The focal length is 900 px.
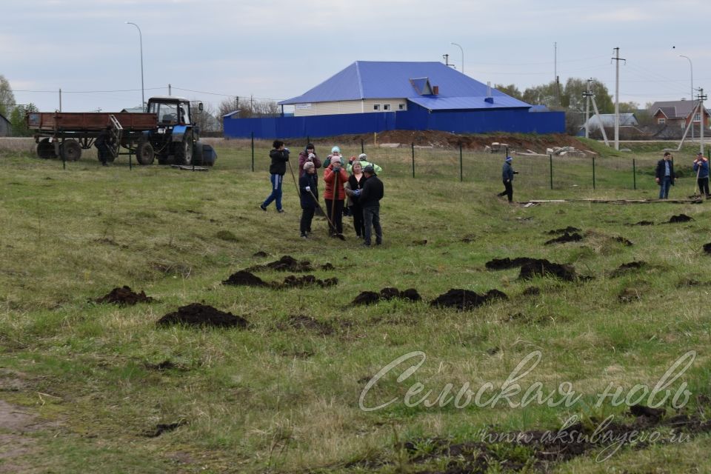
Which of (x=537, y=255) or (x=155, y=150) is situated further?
(x=155, y=150)

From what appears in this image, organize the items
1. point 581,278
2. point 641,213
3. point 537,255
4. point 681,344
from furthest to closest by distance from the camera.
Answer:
point 641,213 → point 537,255 → point 581,278 → point 681,344

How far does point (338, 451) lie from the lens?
6.39m

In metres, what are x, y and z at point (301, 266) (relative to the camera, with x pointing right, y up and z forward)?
(-0.96, -0.53, 16.08)

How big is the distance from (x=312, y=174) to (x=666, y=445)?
1429 cm

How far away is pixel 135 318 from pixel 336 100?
228 feet

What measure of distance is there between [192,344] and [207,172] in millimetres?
21578

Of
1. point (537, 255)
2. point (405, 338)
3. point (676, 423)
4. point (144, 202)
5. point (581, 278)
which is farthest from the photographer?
point (144, 202)

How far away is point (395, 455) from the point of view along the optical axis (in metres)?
6.15

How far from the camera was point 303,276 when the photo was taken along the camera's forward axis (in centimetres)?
1466

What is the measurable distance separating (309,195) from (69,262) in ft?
20.4

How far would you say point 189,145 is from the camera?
3403 centimetres

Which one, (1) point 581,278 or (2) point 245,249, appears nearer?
(1) point 581,278

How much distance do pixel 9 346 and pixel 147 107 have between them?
1054 inches

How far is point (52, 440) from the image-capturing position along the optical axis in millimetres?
6879

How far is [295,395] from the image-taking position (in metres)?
8.08

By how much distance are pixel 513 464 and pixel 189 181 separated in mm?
22064

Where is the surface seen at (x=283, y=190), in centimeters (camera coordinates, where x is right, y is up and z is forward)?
(-218, 140, 2698)

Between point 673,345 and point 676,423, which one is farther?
point 673,345

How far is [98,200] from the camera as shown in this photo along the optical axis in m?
21.3

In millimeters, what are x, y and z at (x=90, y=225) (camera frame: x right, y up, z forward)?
(-5360, 232, 18125)

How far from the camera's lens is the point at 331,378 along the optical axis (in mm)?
8422

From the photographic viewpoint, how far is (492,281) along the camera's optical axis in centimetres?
1394
